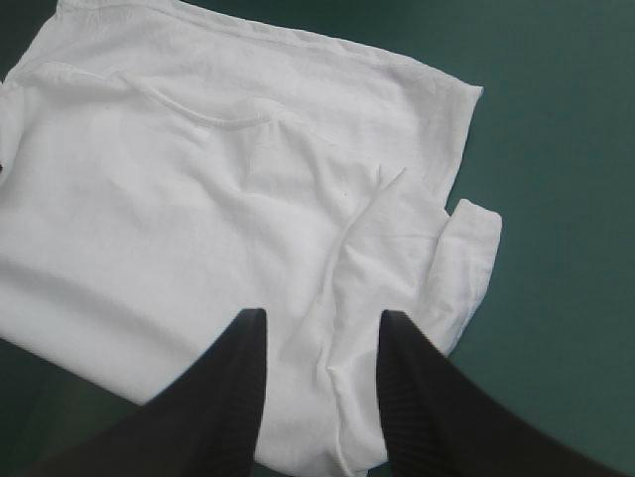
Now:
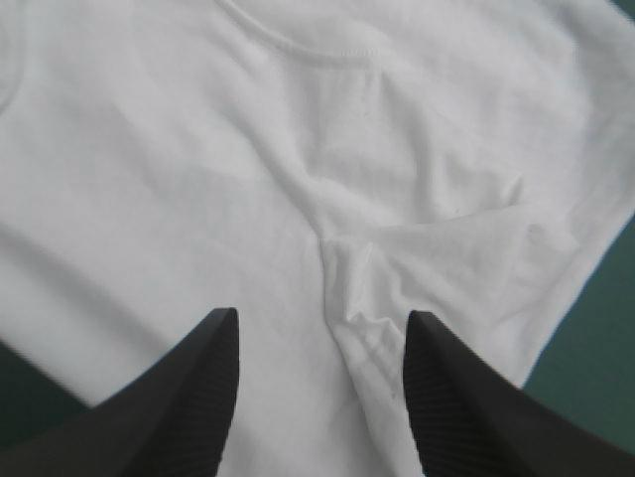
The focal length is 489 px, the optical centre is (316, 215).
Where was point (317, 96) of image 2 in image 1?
[243, 147]
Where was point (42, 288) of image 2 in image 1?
[68, 307]
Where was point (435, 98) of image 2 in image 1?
[318, 133]
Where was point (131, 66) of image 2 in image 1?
[120, 156]
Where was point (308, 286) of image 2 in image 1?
[253, 265]
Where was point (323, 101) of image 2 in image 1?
[247, 149]
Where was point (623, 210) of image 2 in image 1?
[453, 173]
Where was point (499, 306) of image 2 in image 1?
[384, 248]
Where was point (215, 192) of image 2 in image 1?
[183, 219]
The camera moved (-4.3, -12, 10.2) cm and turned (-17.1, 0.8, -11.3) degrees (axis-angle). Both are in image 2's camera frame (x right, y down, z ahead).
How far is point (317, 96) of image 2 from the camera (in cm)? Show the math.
Match in image 1: (243, 147)
Lens distortion: small
Without the rotation = (243, 147) rotated by (17.1, -0.8, 11.3) degrees = (260, -28)
Disparity in y = -28 - 96 = -124 px
Pixels from centre = -28 - 215 = -243 px
Depth = (focal length * move down - pixels from centre * move ahead) / disparity = (489 * (-12) - (-243) * 10.2) / (-124) = (-5868 - (-2478.6)) / (-124) = -3389.4 / (-124) = 27.3 cm
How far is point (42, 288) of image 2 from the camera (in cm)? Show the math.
Match in image 1: (68, 307)
Lens distortion: small
Without the rotation = (68, 307) rotated by (17.1, -0.8, 11.3) degrees = (60, 109)
Disparity in y = 109 - 288 = -179 px
Pixels from centre = 109 - 215 = -106 px
Depth = (focal length * move down - pixels from centre * move ahead) / disparity = (489 * (-12) - (-106) * 10.2) / (-179) = (-5868 - (-1081.2)) / (-179) = -4786.8 / (-179) = 26.7 cm
